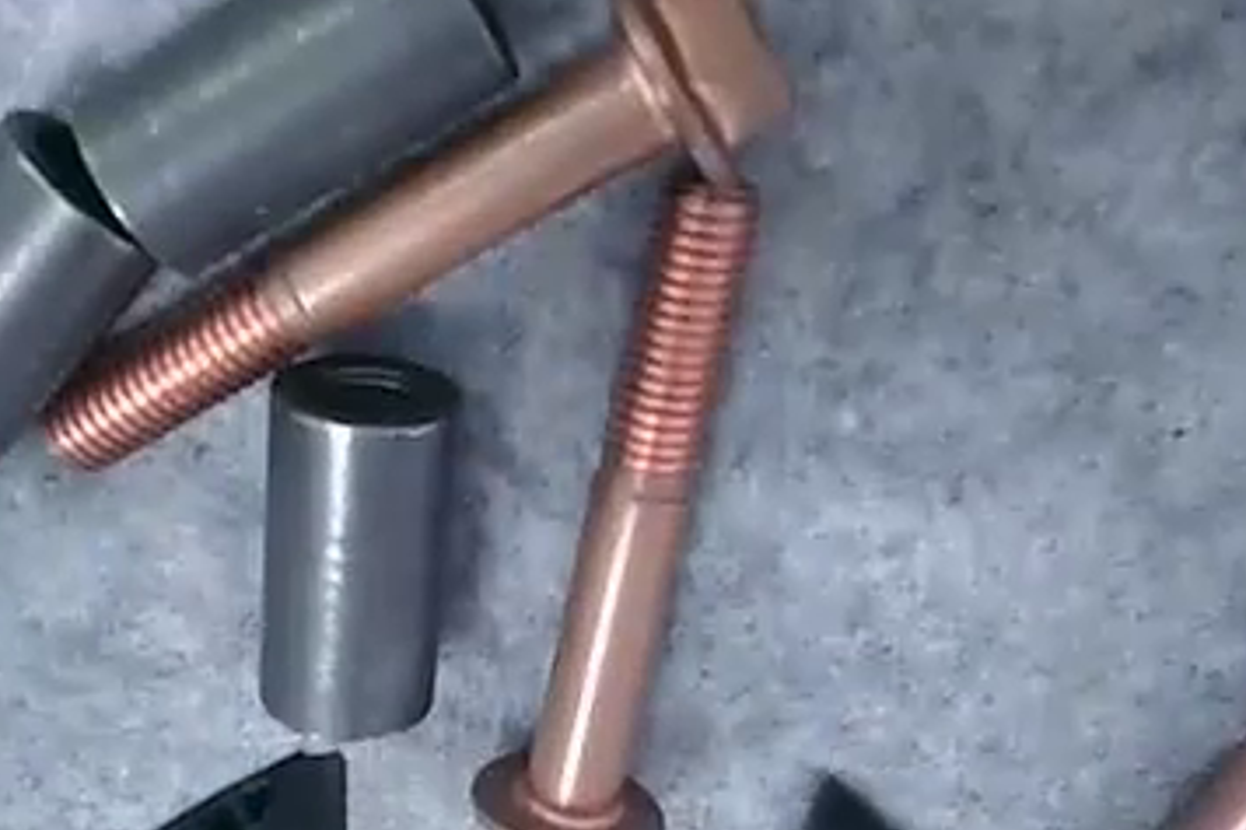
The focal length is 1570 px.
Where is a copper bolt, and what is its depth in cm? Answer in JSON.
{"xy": [691, 78], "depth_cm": 12.6}
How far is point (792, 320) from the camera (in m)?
0.152
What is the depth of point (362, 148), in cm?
13.0
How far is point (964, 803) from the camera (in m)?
0.177
